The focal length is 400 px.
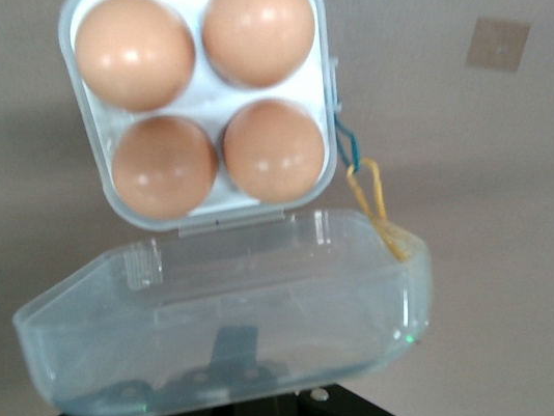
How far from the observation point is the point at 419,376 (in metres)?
0.284

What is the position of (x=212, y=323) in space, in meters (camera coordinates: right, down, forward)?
(-0.021, 0.036, 0.128)

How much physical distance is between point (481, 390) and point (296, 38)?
0.942 ft

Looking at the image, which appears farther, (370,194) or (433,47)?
(370,194)

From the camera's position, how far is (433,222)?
24.1 centimetres

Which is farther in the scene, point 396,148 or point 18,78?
point 396,148

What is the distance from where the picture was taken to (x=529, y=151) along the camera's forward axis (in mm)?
232

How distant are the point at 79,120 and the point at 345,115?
0.438 ft

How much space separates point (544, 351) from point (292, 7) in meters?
0.296

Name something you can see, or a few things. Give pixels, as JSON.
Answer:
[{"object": "clear lid", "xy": [240, 299]}]

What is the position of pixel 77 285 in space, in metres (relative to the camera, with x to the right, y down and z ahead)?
(-0.084, 0.033, 0.166)

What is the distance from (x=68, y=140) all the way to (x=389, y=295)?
0.167 m

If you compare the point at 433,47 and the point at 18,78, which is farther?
the point at 433,47

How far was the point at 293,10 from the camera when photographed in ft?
0.441

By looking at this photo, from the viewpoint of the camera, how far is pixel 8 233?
206 millimetres

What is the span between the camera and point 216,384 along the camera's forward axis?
4.21 inches

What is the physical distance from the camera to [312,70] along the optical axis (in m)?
0.158

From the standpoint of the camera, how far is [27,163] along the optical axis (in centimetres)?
19.5
